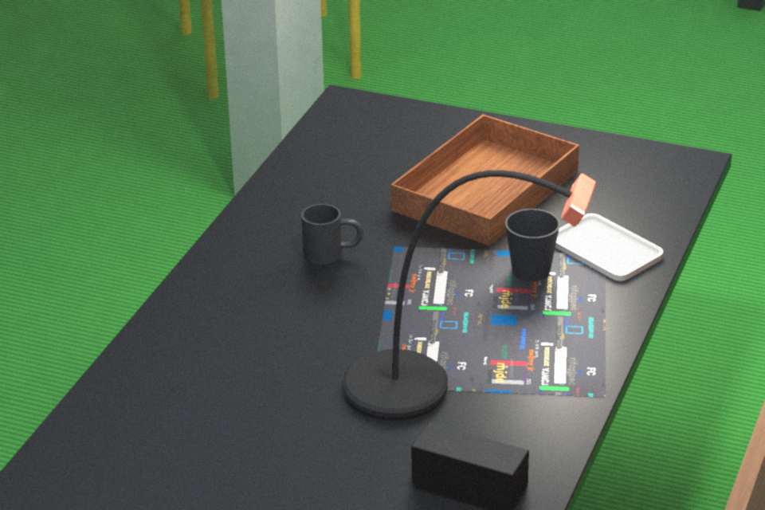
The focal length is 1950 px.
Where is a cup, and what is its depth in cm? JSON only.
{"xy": [531, 243], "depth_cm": 314.8}
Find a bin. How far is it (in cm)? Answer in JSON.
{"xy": [488, 196], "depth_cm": 342.3}
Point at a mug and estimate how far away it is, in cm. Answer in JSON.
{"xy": [325, 233], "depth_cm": 322.4}
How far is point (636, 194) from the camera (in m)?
3.427
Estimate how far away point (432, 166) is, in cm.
346.1
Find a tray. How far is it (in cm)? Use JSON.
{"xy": [608, 247], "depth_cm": 328.0}
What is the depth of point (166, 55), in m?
5.225
